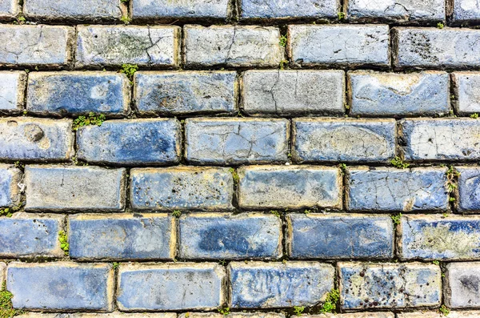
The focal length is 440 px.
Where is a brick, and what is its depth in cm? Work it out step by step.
Pixel: (170, 287)
Opposite edges: (118, 288), (224, 285)
Apparent size = √((224 - 118)² + (288 - 285)²) = 106 px
Real size ≈ 21.5 cm
Depth = focal length · real size / apparent size = 440 · 21.5 / 106 = 89.2 cm
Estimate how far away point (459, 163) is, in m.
0.912
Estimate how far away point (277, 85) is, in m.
0.906
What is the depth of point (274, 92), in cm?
90.5
